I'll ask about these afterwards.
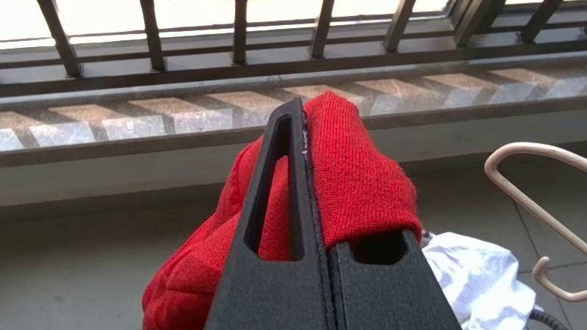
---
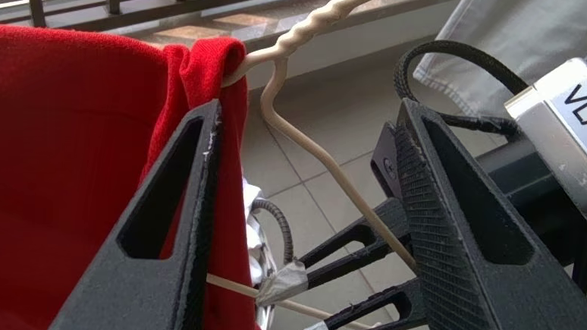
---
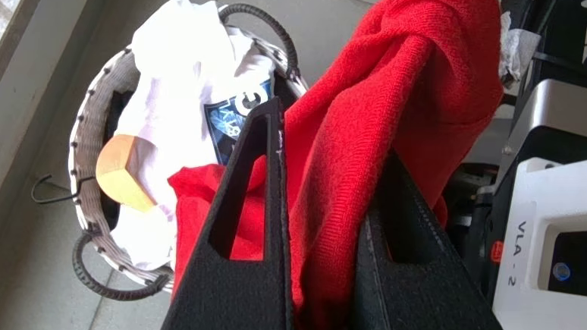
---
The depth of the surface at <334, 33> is 43.7 inches.
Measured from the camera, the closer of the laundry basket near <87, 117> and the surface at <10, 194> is the laundry basket near <87, 117>.
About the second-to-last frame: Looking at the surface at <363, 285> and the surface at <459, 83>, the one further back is the surface at <363, 285>.
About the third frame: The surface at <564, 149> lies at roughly 20.2 inches from the camera.
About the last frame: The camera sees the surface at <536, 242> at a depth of 18.3 inches.
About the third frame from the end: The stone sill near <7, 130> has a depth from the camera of 29.5 inches.
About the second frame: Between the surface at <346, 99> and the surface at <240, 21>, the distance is 18.0 inches.
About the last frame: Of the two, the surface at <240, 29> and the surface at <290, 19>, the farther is the surface at <290, 19>.
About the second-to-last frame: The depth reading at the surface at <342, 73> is 55.5 inches.
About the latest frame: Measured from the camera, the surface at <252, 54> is 27.7 inches away.
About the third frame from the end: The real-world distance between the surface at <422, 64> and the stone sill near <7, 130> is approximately 28.0 inches.
